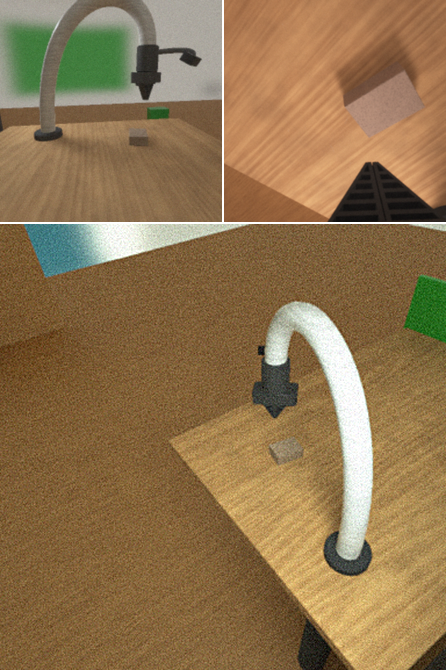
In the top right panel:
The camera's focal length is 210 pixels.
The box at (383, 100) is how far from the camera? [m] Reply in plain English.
The camera sees the box at (383, 100) at a depth of 0.213 m.
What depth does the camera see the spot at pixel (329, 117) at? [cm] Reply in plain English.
Measured from the camera, the spot at pixel (329, 117) is 25.6 cm away.
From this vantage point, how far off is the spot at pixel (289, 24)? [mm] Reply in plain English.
From the lens, the spot at pixel (289, 24) is about 201 mm away.
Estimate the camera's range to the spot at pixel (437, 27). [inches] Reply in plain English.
The spot at pixel (437, 27) has a depth from the camera of 8.0 in.
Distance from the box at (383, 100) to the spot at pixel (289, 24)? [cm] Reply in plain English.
The segment joining the spot at pixel (289, 24) and the box at (383, 100) has a length of 12.0 cm.
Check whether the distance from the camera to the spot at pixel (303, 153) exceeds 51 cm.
No.
